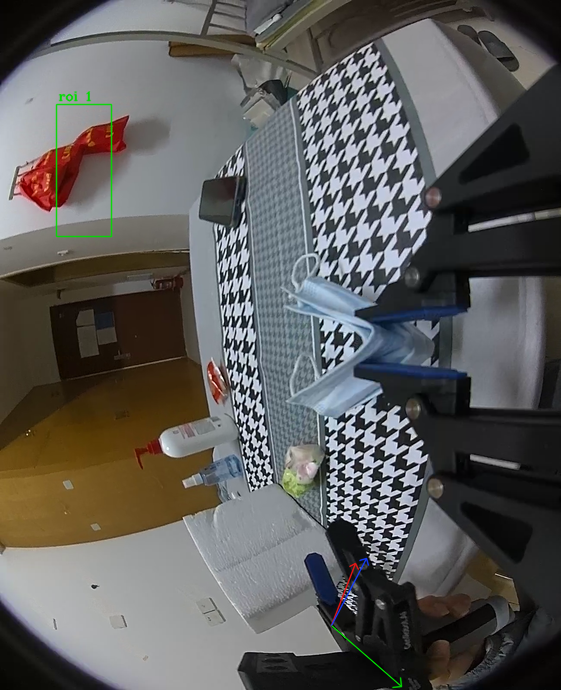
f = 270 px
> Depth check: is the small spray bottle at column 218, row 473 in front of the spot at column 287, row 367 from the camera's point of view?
No.
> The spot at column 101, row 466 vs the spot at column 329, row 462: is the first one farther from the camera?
Yes.
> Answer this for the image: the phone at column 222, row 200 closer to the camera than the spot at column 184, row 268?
Yes.
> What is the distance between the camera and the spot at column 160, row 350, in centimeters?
355.5 centimetres.
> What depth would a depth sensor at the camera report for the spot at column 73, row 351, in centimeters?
273.8 centimetres.
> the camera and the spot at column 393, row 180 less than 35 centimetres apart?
Yes.
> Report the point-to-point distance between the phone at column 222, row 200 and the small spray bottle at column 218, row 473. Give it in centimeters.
50.4 centimetres.
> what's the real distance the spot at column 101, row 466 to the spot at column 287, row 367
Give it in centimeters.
149.3 centimetres.
